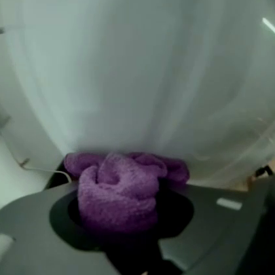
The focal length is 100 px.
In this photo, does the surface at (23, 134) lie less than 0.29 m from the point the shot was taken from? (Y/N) Y
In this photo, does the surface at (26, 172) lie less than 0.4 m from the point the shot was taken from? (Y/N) Y
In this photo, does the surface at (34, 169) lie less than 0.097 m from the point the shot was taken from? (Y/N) N
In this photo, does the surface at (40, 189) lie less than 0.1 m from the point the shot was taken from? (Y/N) N
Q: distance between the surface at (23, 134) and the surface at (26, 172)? About 11.5 cm
